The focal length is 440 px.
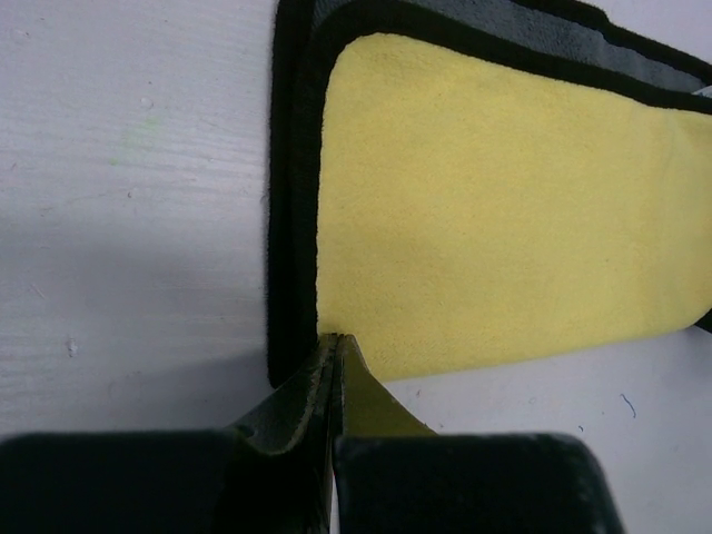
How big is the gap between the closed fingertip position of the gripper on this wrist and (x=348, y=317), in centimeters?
0.9

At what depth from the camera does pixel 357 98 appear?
142mm

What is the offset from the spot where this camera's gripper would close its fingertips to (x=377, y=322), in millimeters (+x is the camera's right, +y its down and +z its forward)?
(13, -6, 6)

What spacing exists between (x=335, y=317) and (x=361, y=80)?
3.10 inches

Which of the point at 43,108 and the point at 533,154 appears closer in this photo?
the point at 43,108

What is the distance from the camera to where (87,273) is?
115mm

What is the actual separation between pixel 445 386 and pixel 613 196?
0.12 metres

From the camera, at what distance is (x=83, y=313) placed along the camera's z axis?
116mm

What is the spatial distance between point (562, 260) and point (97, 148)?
182mm

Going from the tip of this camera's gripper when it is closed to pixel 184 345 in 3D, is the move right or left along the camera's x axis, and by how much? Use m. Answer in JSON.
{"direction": "left", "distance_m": 0.045}

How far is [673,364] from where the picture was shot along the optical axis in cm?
27.4

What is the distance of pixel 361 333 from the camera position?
152 millimetres

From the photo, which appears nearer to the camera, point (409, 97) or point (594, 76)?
point (409, 97)

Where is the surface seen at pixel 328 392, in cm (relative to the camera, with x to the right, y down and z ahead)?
(-0.8, 2.7, 9.6)

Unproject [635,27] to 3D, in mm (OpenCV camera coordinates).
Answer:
(141, -126, 222)

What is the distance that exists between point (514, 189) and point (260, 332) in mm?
114

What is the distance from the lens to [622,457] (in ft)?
0.83

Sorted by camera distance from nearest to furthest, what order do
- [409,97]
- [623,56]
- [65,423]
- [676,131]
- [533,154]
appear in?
[65,423] → [409,97] → [533,154] → [623,56] → [676,131]

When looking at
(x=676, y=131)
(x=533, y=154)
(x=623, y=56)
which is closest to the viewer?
(x=533, y=154)

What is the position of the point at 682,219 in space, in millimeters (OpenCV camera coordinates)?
(173, -28, 233)

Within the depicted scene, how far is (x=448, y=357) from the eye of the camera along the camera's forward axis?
173mm

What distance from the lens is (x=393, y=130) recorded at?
0.15 m

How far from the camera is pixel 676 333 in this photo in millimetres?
273

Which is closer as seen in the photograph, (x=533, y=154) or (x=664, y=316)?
(x=533, y=154)

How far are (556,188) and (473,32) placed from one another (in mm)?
74

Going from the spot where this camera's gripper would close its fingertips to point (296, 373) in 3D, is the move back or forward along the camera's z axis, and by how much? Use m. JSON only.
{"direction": "back", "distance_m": 0.040}

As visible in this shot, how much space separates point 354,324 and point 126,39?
10.7cm
